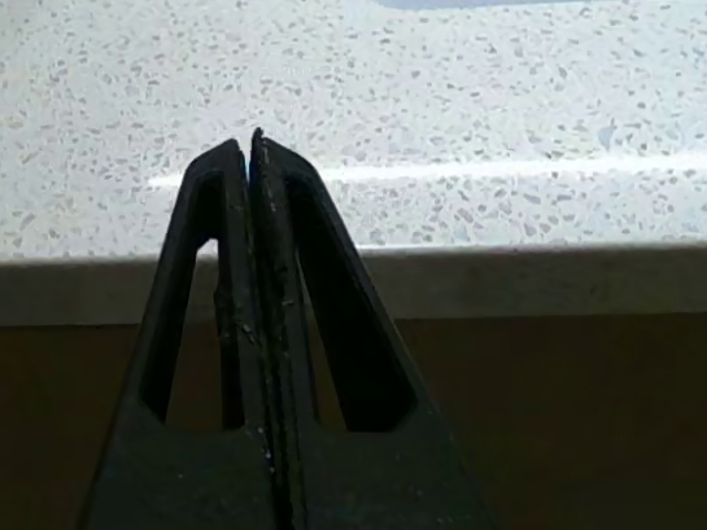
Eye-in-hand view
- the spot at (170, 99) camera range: 335 mm
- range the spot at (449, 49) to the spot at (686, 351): 149 mm
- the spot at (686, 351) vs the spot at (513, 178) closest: the spot at (513, 178)
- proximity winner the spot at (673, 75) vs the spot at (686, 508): the spot at (673, 75)
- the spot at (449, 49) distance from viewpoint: 357 mm
